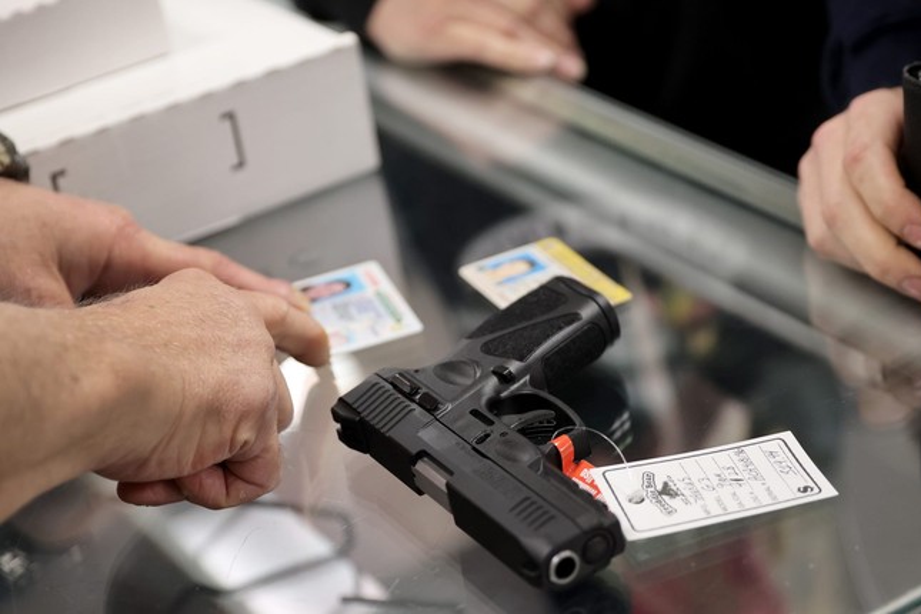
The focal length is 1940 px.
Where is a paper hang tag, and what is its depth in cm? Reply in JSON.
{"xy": [711, 486], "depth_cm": 96.1}
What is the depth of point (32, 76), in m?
1.217
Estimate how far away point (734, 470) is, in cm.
97.0
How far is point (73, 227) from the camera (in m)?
1.074
